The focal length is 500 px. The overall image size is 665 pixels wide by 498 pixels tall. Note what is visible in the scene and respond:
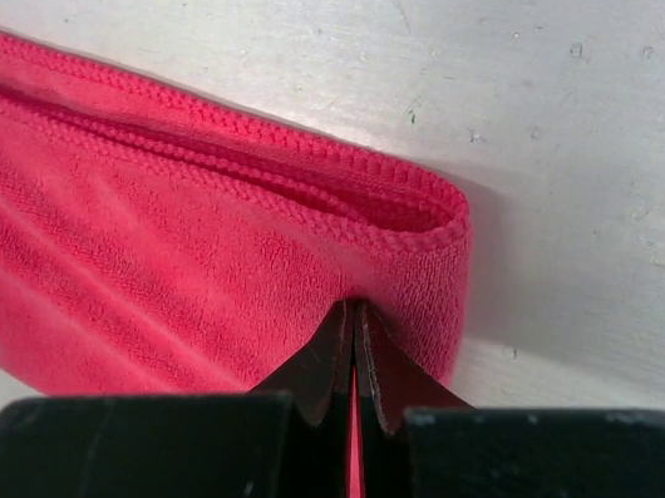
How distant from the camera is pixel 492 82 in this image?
11.6 centimetres

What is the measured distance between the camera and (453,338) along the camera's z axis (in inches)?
5.83

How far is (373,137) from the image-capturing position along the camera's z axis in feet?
0.443

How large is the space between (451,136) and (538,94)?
0.023m

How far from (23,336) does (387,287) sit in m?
0.192

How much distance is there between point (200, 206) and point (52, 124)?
2.40 inches

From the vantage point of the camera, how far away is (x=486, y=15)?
11.0cm

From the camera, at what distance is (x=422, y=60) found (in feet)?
0.395

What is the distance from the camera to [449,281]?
137mm

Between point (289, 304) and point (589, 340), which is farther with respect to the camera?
point (289, 304)

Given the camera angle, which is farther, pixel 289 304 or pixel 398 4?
pixel 289 304

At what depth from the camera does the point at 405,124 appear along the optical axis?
13.0 centimetres

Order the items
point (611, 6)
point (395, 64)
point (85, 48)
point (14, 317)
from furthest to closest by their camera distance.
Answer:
point (14, 317) → point (85, 48) → point (395, 64) → point (611, 6)

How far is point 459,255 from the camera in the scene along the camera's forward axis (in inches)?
5.26

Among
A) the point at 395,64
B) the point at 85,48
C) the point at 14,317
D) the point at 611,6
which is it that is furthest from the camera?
the point at 14,317

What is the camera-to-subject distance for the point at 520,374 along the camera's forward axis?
0.150m

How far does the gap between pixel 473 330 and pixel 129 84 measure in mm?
131

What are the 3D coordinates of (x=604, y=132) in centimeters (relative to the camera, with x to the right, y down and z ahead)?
(6.3, -2.7, 11.0)

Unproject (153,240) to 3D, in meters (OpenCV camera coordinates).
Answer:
(-0.063, -0.003, 0.178)

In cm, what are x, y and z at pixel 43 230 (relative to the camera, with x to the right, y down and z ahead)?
(-11.4, -0.7, 19.9)

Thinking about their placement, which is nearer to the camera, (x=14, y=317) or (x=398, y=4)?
(x=398, y=4)

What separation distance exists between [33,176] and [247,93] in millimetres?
98
